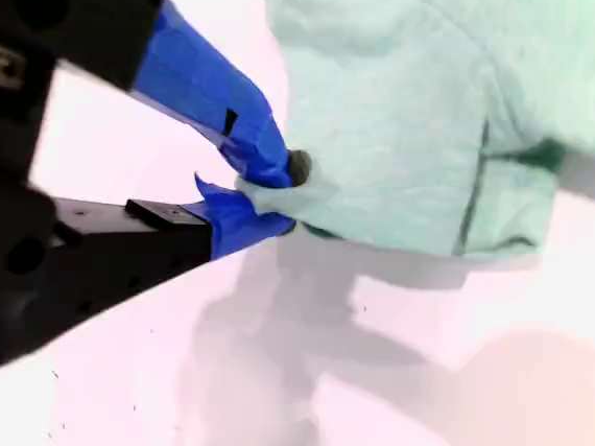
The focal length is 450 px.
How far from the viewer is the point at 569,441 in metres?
0.106

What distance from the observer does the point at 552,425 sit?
108 millimetres

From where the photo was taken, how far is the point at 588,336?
0.351ft

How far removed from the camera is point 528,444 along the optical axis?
112 mm

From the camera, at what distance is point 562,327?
0.364ft

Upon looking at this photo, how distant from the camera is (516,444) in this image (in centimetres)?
11.4

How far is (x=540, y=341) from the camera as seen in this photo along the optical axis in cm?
11.4

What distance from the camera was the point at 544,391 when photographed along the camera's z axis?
11.1 cm
